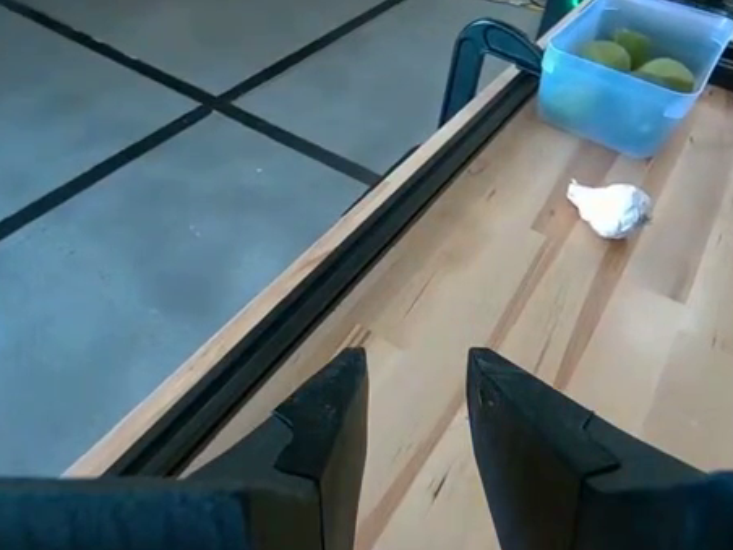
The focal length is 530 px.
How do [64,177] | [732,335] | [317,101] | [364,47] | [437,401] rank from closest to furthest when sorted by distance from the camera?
1. [437,401]
2. [732,335]
3. [64,177]
4. [317,101]
5. [364,47]

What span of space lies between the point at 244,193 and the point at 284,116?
463mm

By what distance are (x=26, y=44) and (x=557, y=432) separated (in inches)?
111.06

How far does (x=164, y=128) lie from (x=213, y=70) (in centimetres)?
43.7

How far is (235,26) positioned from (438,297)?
8.215ft

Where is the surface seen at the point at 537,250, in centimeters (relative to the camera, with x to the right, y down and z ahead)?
(12.1, -1.7, 36.9)

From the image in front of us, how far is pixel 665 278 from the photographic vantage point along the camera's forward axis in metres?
0.36

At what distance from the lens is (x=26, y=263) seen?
145.5cm

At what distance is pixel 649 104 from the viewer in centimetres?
41.0

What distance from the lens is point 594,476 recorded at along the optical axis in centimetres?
5.7

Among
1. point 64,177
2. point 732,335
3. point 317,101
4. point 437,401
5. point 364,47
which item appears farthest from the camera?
point 364,47

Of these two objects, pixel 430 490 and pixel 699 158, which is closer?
pixel 430 490

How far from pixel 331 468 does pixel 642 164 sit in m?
0.47

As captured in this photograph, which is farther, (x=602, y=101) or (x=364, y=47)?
(x=364, y=47)

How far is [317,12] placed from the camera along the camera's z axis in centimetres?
258.6

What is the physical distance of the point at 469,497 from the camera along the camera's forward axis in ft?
0.83

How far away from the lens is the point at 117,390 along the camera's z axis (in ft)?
3.98

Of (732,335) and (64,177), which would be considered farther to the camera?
(64,177)

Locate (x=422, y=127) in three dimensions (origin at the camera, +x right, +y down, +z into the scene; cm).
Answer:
(20.8, -54.7, 195.8)

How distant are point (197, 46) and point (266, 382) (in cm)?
237.9

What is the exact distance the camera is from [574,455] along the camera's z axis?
0.06m

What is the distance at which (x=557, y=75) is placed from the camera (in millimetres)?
442

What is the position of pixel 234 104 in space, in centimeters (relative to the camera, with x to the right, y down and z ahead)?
(-50.3, -64.8, 201.8)
